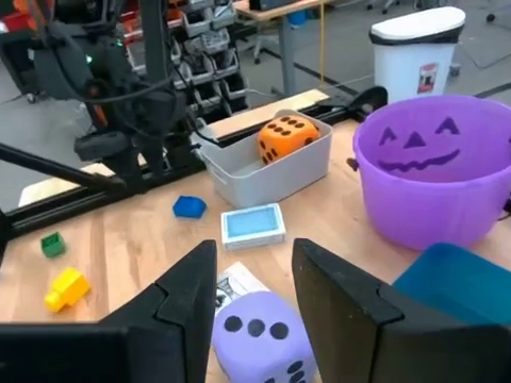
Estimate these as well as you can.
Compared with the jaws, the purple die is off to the right.
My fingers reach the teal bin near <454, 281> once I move 9.4in to the right, 6.3in down and 8.4in forward.
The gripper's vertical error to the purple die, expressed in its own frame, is 6.8in down.
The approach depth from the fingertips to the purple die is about 5.4in.
